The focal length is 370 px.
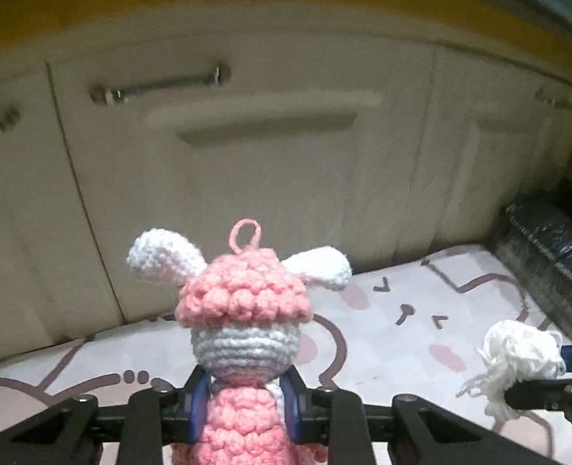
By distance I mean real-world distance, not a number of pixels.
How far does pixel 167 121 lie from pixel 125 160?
0.05m

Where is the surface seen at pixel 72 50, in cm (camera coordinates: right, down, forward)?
(-14.0, -13.4, 20.2)

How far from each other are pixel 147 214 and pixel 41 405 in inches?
8.68

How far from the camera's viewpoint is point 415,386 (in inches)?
12.87

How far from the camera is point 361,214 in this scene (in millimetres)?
414

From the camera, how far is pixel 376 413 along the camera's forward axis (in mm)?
92

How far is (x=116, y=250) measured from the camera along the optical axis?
0.32 meters

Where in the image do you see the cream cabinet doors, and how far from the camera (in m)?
(247,150), 0.315 m

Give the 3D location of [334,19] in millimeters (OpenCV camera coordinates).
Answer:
(42, -171, 259)

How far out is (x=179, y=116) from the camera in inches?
10.75

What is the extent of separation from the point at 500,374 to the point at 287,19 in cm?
28.3

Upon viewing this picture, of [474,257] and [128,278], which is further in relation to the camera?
[474,257]

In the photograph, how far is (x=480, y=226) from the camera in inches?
20.51

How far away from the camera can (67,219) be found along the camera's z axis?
27.9 cm

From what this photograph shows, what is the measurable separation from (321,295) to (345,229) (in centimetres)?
8.0

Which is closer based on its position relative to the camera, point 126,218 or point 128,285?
point 126,218

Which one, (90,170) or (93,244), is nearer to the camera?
(90,170)

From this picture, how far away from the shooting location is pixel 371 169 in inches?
15.04
